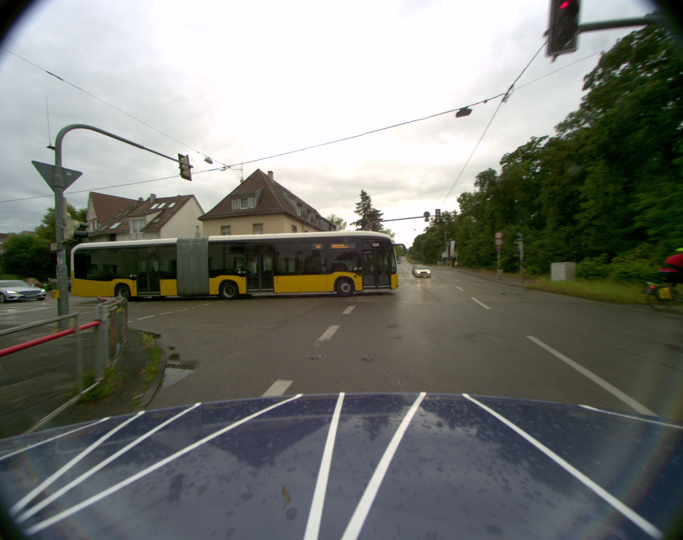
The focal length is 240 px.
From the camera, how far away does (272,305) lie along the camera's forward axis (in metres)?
10.8

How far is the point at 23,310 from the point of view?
11926 millimetres

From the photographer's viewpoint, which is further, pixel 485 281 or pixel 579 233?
pixel 579 233

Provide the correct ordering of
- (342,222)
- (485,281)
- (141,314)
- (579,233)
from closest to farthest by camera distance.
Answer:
(141,314) < (485,281) < (579,233) < (342,222)

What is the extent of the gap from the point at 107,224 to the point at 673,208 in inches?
2153

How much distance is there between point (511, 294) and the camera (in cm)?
1155

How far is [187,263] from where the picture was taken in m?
12.3

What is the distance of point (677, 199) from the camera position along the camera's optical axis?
12042mm

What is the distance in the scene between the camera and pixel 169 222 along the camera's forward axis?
1164 inches

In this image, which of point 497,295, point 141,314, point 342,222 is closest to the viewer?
point 141,314

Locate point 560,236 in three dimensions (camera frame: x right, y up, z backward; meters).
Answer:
(19.76, 3.26, -21.79)

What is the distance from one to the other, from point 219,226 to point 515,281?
29046mm

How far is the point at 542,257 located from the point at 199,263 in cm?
2812

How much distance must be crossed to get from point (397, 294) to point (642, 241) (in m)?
16.6

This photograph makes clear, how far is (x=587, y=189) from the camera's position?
1708 cm

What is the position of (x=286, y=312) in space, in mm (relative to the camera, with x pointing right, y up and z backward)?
(-2122, -1487, -8944)

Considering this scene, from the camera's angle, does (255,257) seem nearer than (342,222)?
Yes

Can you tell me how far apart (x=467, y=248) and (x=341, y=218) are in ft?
95.2

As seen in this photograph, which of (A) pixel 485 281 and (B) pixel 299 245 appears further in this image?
(A) pixel 485 281

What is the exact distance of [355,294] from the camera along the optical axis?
42.6 feet

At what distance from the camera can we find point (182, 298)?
12.4m

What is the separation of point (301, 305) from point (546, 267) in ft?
80.8

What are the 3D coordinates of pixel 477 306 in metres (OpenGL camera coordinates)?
(4.64, -1.16, -8.23)
